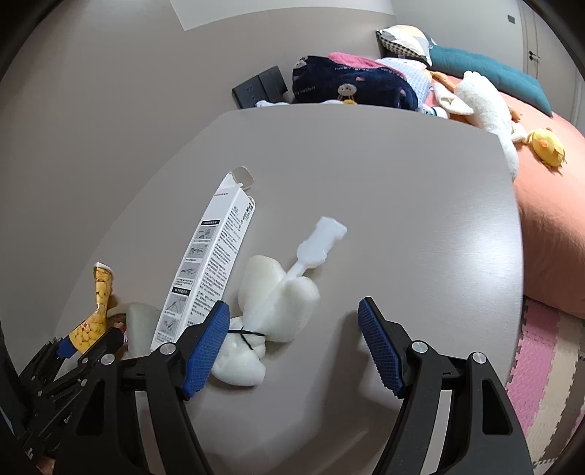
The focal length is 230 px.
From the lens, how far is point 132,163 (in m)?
0.29

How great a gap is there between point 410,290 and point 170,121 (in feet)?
1.42

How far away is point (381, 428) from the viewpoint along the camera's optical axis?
82 mm

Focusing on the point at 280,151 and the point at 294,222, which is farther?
the point at 280,151

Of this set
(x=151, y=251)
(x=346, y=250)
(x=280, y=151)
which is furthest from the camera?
(x=280, y=151)

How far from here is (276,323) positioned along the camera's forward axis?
0.11m

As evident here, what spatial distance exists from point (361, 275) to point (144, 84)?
0.42 m

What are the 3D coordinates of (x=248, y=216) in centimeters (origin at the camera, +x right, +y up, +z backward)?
(-3.7, 2.5, -18.4)

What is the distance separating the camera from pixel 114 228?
0.913 feet

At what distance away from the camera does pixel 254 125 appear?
30.6 centimetres

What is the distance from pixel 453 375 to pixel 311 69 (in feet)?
1.95

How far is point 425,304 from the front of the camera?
112 mm

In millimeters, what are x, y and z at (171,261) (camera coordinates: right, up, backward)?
(-115, -14, -191)

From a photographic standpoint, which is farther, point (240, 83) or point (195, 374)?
point (240, 83)

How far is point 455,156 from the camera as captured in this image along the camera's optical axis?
0.17m

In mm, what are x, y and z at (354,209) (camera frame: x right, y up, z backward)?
(47, 28, -164)

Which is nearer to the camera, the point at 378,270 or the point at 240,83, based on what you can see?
the point at 378,270

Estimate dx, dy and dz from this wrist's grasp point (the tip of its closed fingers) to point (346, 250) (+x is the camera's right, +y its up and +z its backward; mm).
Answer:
(35, 34, -18)

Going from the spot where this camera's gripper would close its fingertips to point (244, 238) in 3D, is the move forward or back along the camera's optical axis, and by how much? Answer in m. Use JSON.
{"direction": "forward", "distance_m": 0.050}

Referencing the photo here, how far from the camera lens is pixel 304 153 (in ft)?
0.73

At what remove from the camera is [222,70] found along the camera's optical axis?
0.35 meters

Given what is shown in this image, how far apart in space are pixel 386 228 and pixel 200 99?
418 mm

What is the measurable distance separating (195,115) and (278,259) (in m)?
0.37

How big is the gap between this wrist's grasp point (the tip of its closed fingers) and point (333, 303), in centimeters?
2.3

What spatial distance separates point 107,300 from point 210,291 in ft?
0.31

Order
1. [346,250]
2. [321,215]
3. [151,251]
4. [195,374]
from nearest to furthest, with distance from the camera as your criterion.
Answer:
1. [195,374]
2. [346,250]
3. [321,215]
4. [151,251]

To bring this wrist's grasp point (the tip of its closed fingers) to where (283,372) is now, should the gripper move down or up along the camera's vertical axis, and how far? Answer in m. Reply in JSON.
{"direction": "down", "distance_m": 0.036}
